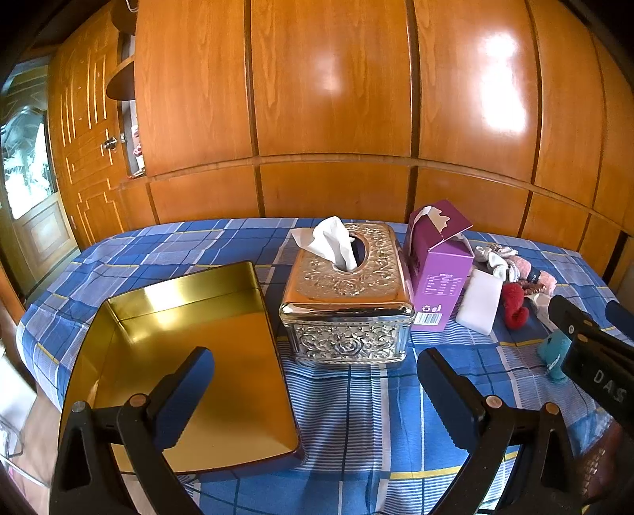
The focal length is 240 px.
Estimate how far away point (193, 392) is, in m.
0.082
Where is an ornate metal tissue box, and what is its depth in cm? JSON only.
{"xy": [355, 317], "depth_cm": 19.9}
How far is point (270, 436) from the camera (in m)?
0.196
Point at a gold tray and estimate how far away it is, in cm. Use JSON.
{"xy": [142, 333], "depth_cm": 30.3}
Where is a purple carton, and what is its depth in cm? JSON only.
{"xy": [439, 256], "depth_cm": 23.1}
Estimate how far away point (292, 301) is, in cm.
21.3
